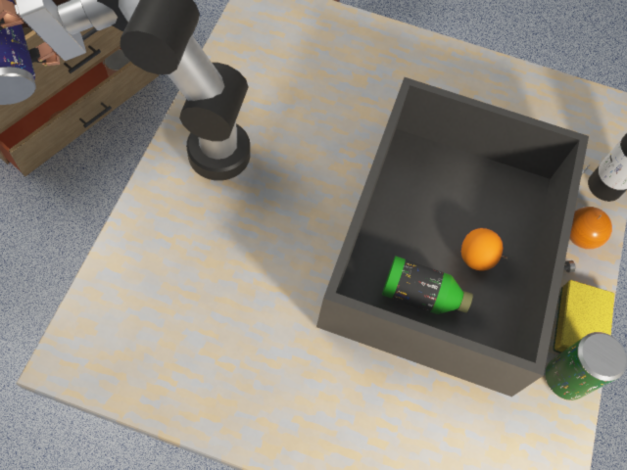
Query: What's the camera depth reading for the sponge at pixel (582, 313)?
1. 476.8 cm 2. 219.1 cm 3. 100.7 cm
Result: 3. 100.7 cm
Query: From where this photo was taken, how far away is the can at pixel (586, 366)?
1. 87.8 cm 2. 47.4 cm 3. 25.5 cm
Result: 1. 87.8 cm
Query: Tell me the distance from the camera to the bottle at pixel (425, 288).
1. 97.4 cm 2. 37.4 cm 3. 60.3 cm
Result: 1. 97.4 cm
Query: How far back from the lens is the spot at (192, 23)?
1. 88.3 cm 2. 136.5 cm
Result: 1. 88.3 cm
